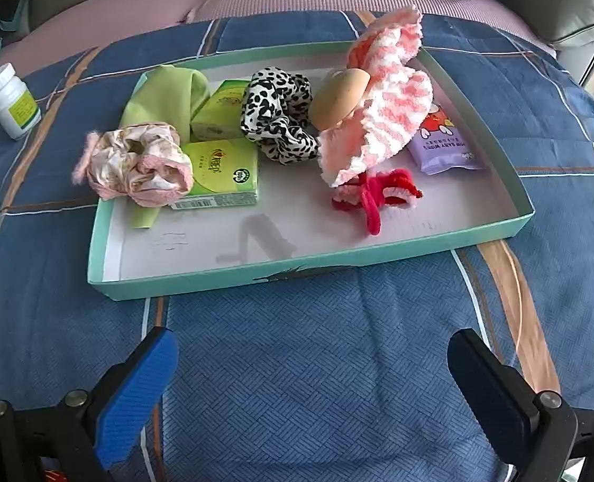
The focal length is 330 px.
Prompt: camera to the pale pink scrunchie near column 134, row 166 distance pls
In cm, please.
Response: 19.6 cm.

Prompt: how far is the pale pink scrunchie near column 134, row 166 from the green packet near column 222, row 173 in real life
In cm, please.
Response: 6.2 cm.

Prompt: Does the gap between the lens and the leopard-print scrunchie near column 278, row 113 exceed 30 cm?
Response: Nope.

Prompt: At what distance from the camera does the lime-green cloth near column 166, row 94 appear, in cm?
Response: 22.6 cm.

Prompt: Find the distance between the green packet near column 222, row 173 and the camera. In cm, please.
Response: 20.6 cm.

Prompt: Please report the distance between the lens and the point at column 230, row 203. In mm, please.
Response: 217 mm.

